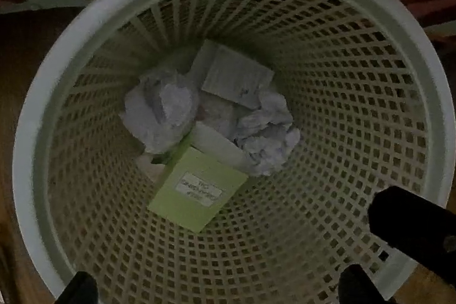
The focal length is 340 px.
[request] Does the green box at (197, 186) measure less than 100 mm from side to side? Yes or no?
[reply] Yes
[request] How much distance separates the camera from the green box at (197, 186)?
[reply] Its depth is about 0.283 m.
